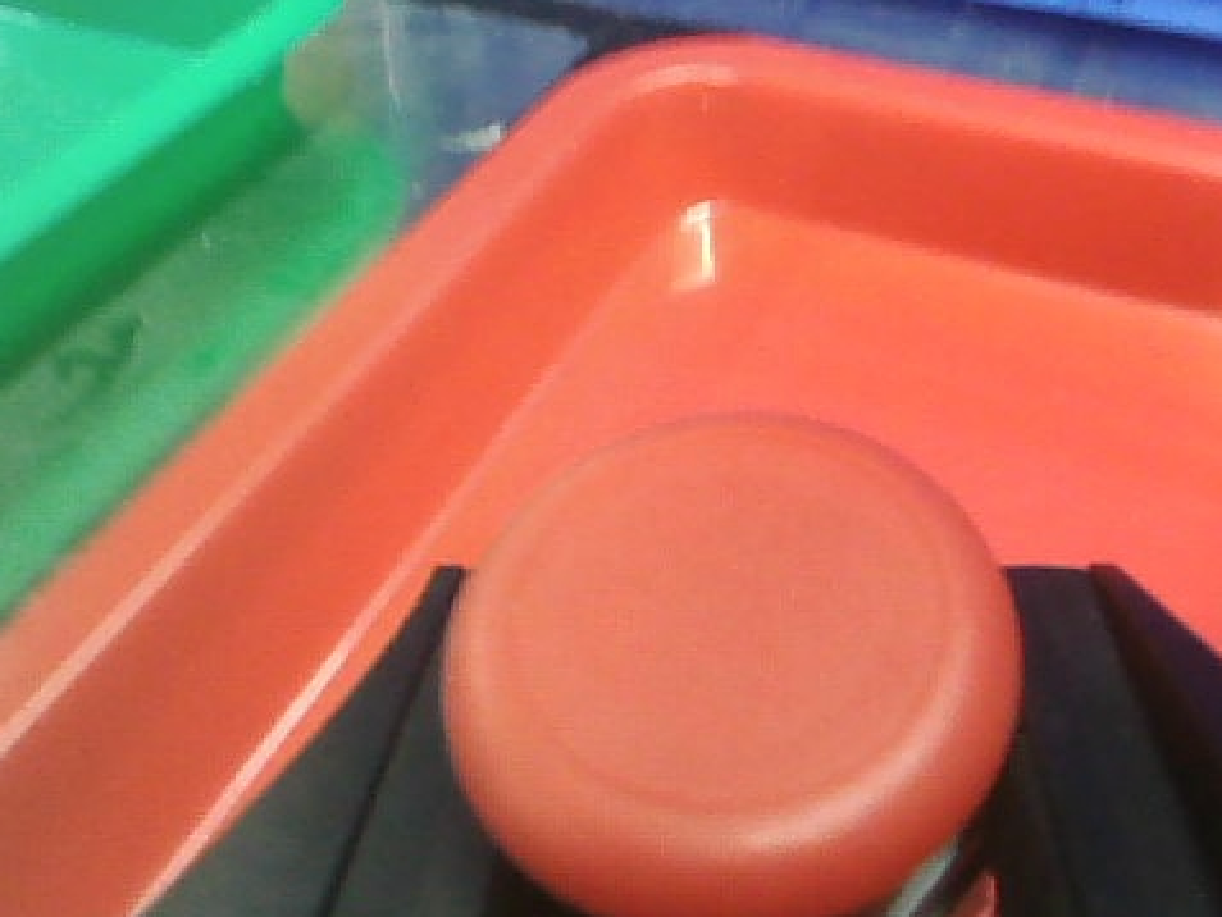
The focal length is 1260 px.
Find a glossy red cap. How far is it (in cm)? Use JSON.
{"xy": [733, 672], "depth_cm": 8.2}
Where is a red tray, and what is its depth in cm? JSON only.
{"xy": [728, 262], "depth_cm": 25.9}
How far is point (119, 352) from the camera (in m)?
0.244
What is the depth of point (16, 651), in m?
0.161
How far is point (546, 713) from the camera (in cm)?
8.0
